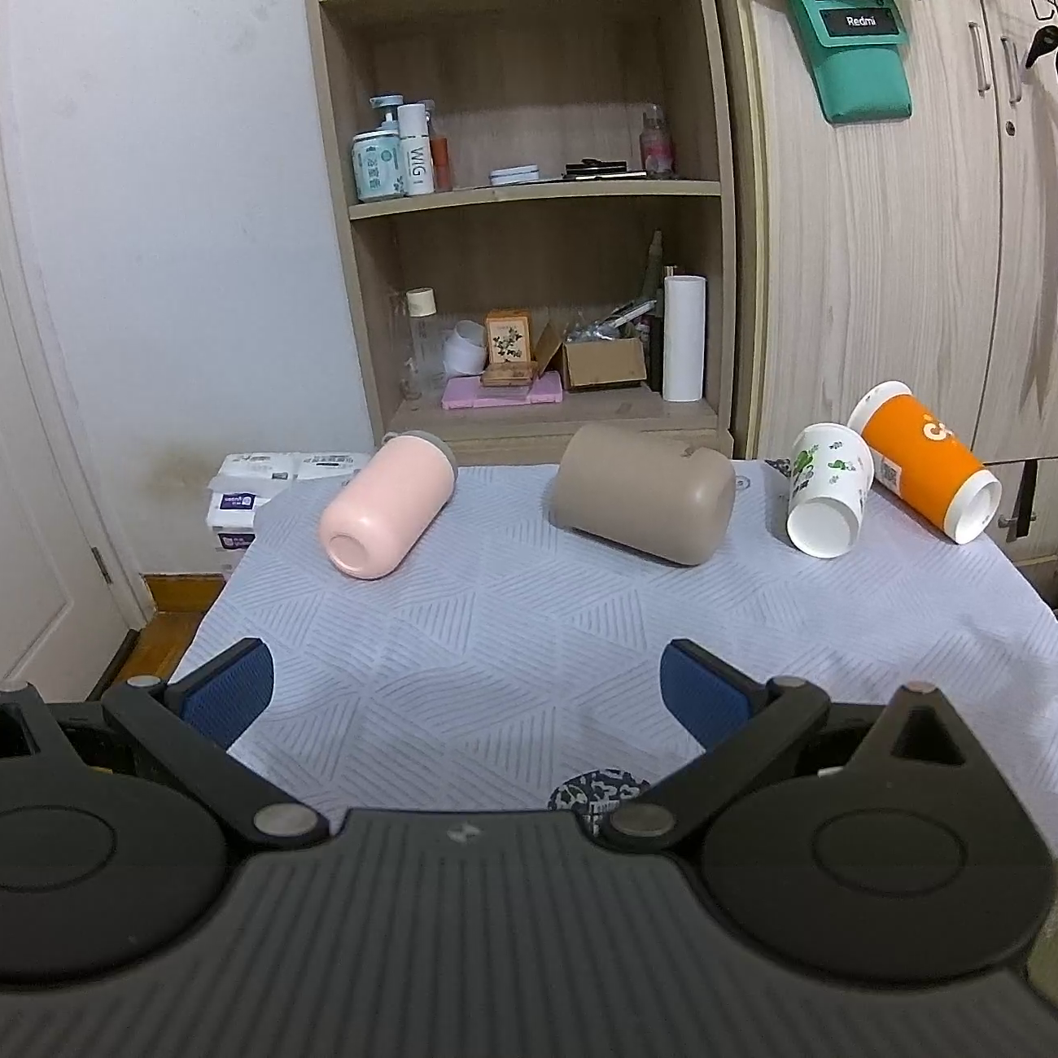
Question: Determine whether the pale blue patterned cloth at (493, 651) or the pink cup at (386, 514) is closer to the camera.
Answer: The pale blue patterned cloth is closest.

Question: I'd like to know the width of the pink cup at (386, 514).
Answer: It measures about 6.2 cm.

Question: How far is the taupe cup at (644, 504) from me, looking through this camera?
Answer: I'd estimate 36.0 cm.

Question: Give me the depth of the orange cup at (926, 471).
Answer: About 35.8 cm.

